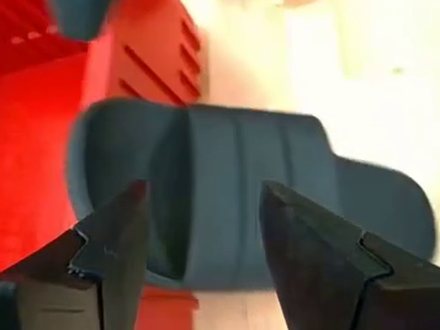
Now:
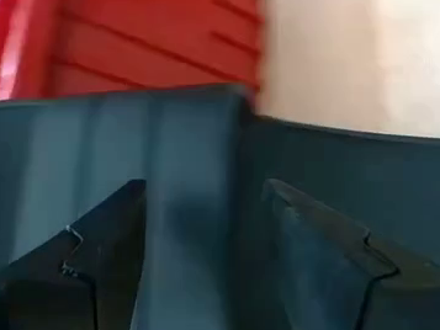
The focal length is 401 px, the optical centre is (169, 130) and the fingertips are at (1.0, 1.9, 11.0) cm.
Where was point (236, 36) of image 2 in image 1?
[190, 78]
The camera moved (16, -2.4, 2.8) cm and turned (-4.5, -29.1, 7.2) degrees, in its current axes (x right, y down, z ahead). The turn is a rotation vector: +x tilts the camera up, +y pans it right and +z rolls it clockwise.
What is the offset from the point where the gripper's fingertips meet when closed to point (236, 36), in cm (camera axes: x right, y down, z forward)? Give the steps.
Same point in image 1: (190, 78)
Lens distortion: small
With the camera's turn undone = (190, 78) rotated by (4.5, 29.1, -7.2) degrees = (411, 16)
Shift in x = 411 − 236 = 175 px
Pixels from centre = 411 − 169 = 242 px
Depth = (focal length × move right − pixels from centre × move ahead) ÷ shift = (401 × 16 − 242 × 2.8) ÷ 175 = (6416 − 677.6) ÷ 175 = 5738.4 ÷ 175 = 32.8 cm
Right of the camera = (x − centre x) × depth ÷ focal length = (236 − 169) × 32.8 ÷ 401 = 5.5 cm
Down from the camera = (y − centre y) × depth ÷ focal length = (36 − 130) × 32.8 ÷ 401 = -7.7 cm
From the fingertips = (right, down, depth) − fingertips = (5.5, -7.7, 32.8) − (1.0, 1.9, 11.0) = (4.5, -9.6, 21.8) cm
Is that point where the fingertips would close? no
